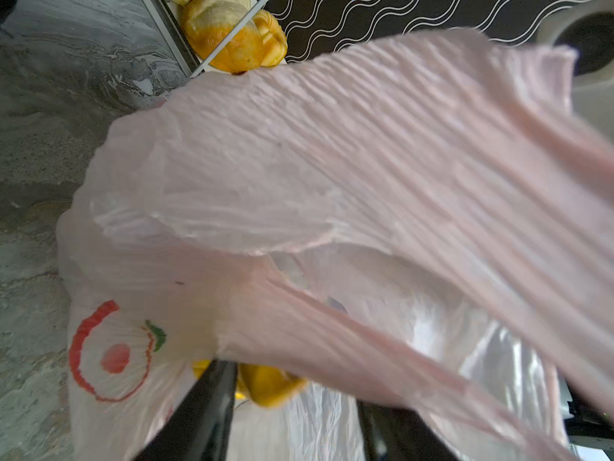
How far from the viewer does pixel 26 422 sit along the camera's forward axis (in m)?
0.168

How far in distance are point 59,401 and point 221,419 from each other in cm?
19.0

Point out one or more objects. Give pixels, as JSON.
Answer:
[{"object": "printed emblem", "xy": [114, 355]}]

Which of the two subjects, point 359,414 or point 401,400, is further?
point 359,414

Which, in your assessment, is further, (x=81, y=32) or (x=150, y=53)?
(x=150, y=53)

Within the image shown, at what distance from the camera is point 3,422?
0.160m

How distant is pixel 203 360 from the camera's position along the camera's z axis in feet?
0.325

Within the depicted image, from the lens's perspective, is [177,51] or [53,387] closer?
[53,387]

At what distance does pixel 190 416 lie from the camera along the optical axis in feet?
0.213

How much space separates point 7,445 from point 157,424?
4.64 inches

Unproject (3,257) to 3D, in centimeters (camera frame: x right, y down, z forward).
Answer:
(-21.0, 1.8, 17.0)

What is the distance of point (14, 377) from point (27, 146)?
0.155 m

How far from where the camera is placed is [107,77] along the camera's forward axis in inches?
9.74

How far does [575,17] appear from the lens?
3.79 inches

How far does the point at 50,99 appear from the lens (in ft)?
0.677

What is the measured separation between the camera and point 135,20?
0.932 ft

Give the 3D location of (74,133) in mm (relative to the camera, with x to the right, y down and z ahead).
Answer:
(-207, -81, 216)
